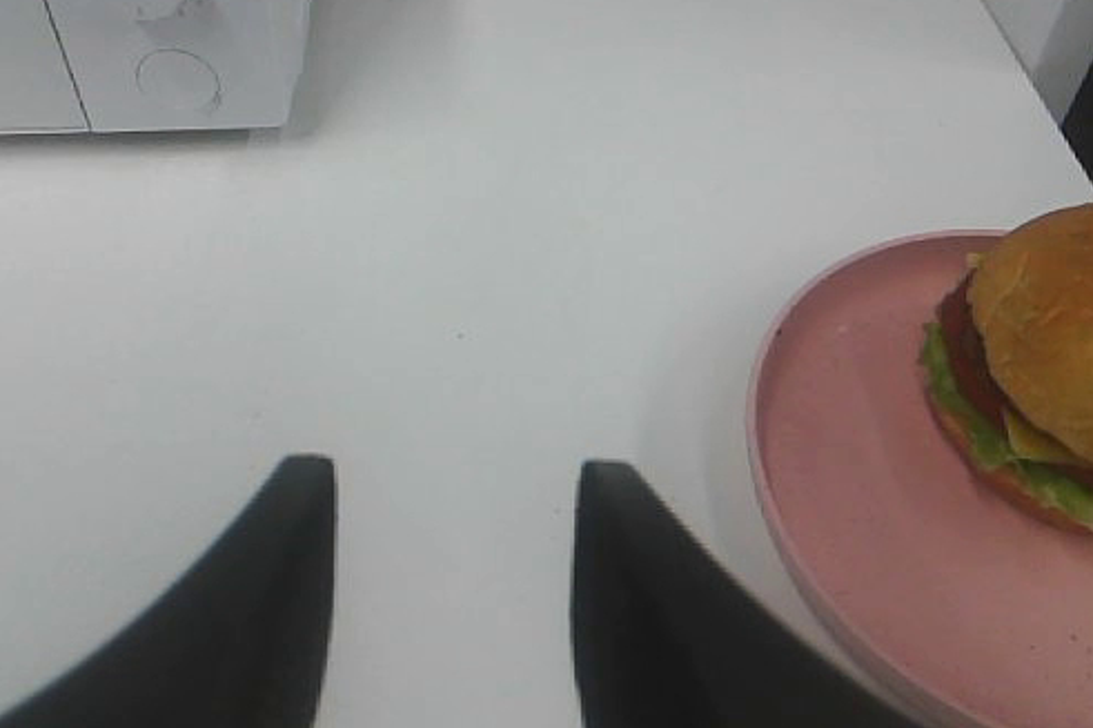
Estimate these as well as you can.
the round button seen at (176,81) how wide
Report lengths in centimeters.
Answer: 3.1 cm
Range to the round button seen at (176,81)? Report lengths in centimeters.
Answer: 44.0 cm
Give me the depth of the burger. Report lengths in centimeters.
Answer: 31.2 cm
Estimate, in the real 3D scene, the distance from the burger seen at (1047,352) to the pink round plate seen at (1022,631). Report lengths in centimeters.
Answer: 8.2 cm
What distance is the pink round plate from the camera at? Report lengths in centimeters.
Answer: 32.4 cm
